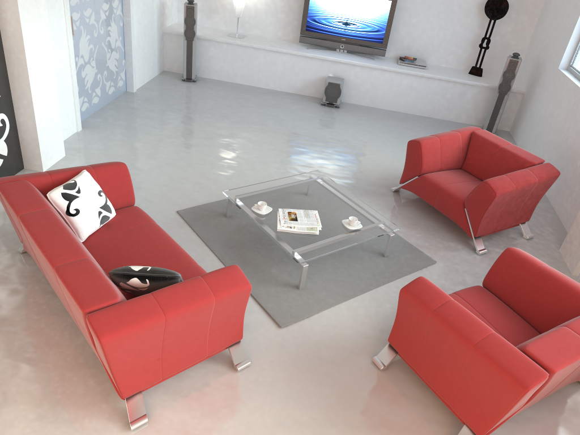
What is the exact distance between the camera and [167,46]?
7869 mm

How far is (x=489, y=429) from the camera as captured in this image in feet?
9.06

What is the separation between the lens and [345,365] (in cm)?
333

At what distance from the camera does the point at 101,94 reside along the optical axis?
6.38 metres

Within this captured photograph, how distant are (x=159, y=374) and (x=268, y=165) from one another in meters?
3.23

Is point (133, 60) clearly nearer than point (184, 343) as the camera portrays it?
No

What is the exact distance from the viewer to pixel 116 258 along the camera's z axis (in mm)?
3375

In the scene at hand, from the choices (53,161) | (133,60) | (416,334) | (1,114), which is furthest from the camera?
(133,60)

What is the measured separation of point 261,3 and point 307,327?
6.00m

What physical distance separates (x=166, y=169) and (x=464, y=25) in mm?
5145

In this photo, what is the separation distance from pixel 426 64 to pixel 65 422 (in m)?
6.90

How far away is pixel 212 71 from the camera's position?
796cm

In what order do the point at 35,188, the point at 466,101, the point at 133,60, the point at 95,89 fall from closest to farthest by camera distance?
1. the point at 35,188
2. the point at 95,89
3. the point at 133,60
4. the point at 466,101

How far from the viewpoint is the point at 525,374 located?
98.2 inches

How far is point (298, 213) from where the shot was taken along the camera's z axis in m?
4.25

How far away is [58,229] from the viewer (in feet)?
9.78

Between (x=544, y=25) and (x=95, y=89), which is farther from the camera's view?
(x=544, y=25)

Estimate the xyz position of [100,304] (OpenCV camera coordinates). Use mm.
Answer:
(-944, 433, 2502)

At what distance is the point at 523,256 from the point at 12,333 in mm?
3422

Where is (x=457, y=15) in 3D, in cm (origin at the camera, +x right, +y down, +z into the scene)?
(252, -303, 753)

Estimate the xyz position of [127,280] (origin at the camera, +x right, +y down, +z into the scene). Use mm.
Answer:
(-897, 349, 2776)

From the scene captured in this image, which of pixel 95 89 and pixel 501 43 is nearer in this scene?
pixel 95 89

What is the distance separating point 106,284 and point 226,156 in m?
3.28
